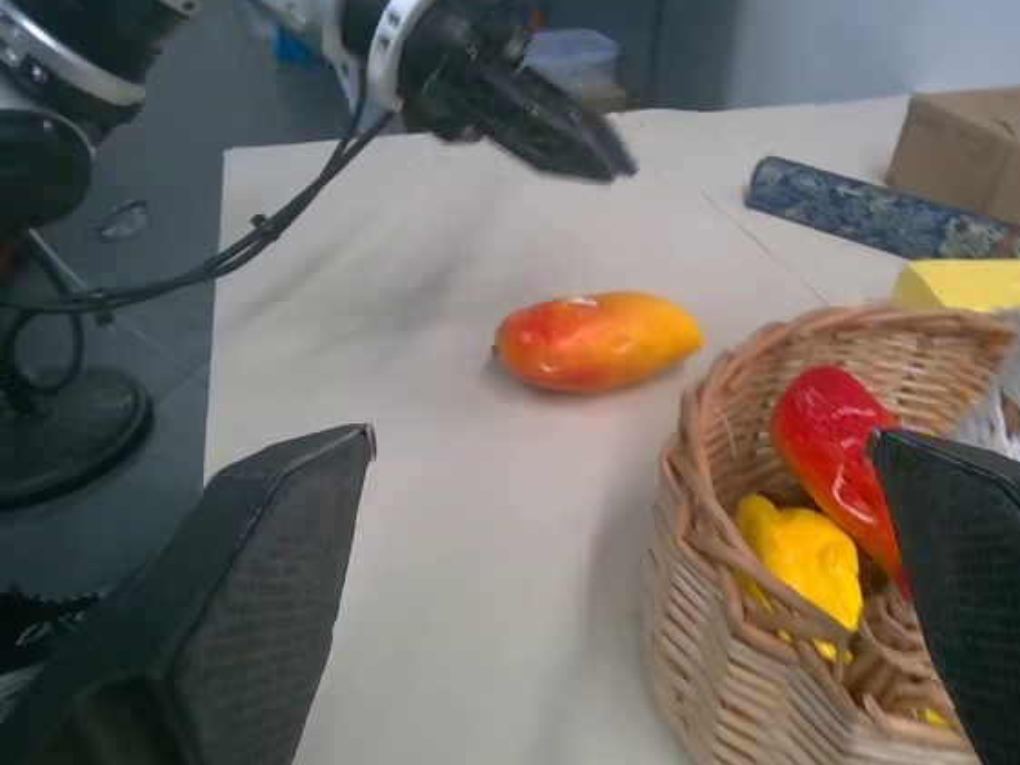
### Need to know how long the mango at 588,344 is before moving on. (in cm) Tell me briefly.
Estimated 10.8 cm.

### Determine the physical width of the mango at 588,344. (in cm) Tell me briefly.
Best guess: 5.1 cm.

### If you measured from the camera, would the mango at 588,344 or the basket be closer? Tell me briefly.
Closer: the basket

